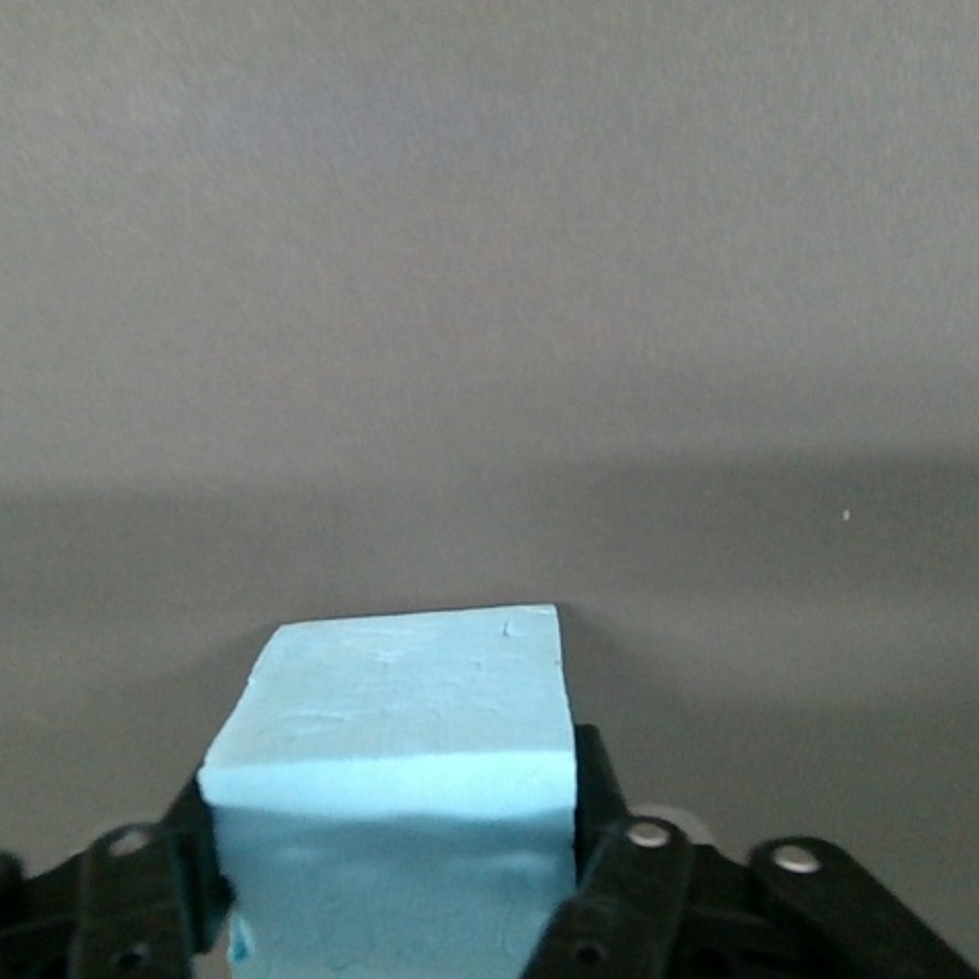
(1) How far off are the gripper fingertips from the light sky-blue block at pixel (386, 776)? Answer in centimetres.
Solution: 4.4 centimetres
